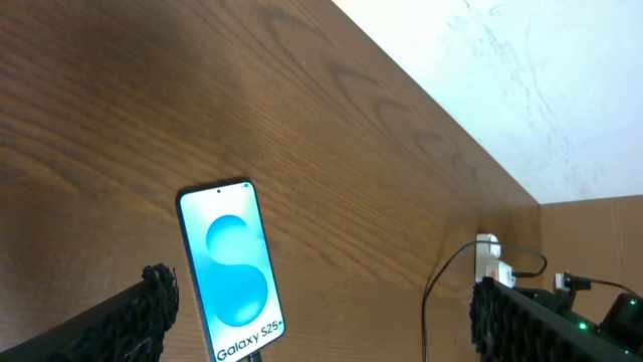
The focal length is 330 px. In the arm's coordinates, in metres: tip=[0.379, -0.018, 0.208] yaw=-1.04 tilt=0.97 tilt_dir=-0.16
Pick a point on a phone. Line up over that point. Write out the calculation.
Phone: pixel (217, 206)
Spot straight below the gripper: (130, 272)
Error right in the image ≈ 0.061 m
Error up in the image ≈ 0.057 m
Image right, in the arm's axes = (cos(yaw), sin(yaw)) = (cos(-1.04), sin(-1.04)) = (0.506, -0.862)
Image up, in the arm's axes = (-sin(yaw), cos(yaw)) = (0.862, 0.506)
Move = error right × image right + error up × image up = 0.061 × (0.506, -0.862) + 0.057 × (0.862, 0.506) = (0.080, -0.024) m
Goal = tip + move = (0.379, -0.018) + (0.080, -0.024) = (0.459, -0.042) m
Distance to move = √(0.080² + (-0.024)²) = 0.084 m
Lined up already (within 0.02 m)? 0.084 ≥ 0.02, so no
